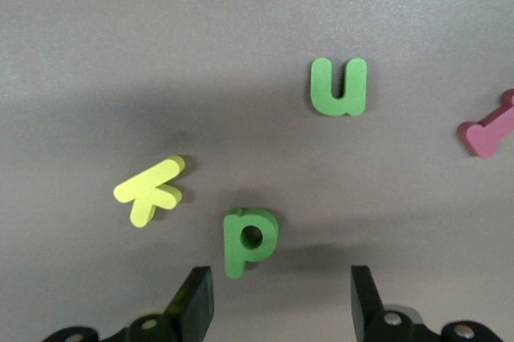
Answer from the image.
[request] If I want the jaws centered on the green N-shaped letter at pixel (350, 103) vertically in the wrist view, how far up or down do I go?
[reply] Up 7.7 centimetres
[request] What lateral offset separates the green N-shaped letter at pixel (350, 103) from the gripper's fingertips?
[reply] Right 3.0 centimetres
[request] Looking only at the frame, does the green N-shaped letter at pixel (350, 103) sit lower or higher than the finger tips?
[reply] Higher
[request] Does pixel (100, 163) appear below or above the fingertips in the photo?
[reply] Above
